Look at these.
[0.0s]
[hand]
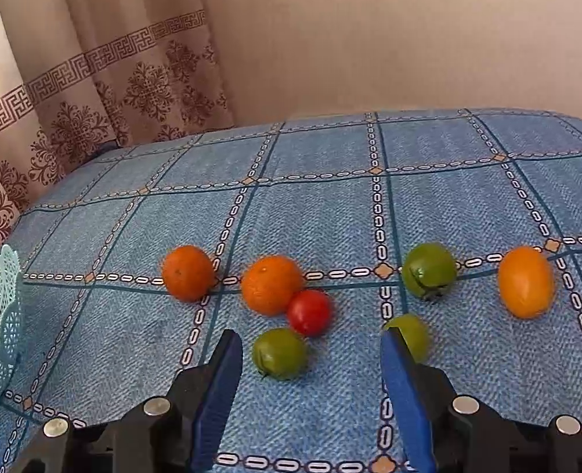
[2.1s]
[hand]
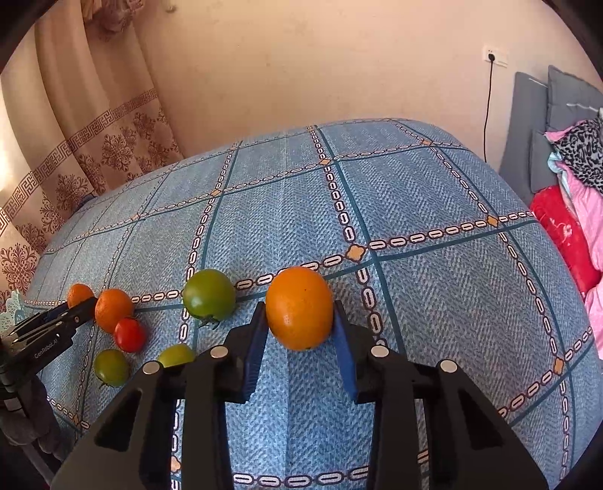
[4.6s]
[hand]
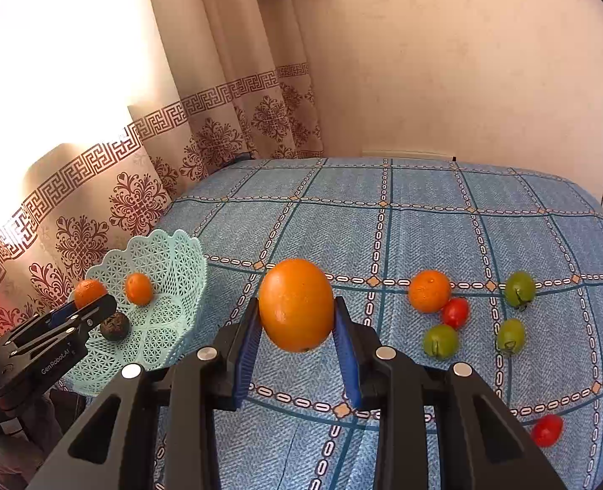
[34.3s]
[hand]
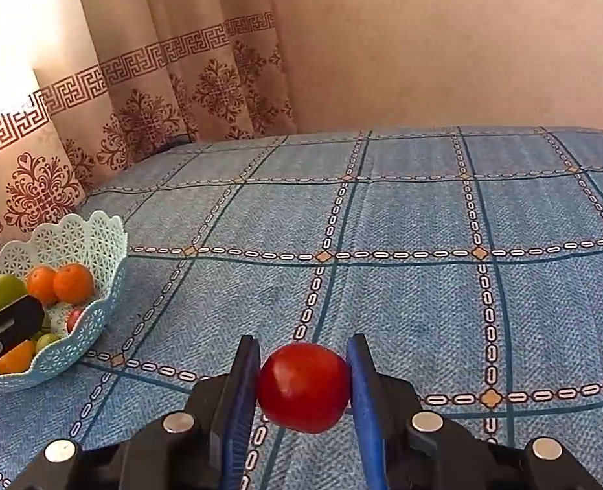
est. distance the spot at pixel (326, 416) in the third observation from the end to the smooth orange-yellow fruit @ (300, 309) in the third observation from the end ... 5.8 centimetres
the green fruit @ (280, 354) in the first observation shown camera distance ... 17.9 centimetres
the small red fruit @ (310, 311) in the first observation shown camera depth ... 20.0 centimetres
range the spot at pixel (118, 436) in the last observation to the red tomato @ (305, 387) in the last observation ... 17.5 centimetres
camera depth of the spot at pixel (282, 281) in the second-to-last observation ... 10.6 centimetres
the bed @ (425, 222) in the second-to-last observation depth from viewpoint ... 29.1 centimetres
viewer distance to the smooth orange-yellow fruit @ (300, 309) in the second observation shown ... 10.1 centimetres
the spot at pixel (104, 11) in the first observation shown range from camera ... 55.2 centimetres
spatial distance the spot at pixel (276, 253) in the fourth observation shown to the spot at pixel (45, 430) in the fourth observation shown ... 23.5 centimetres
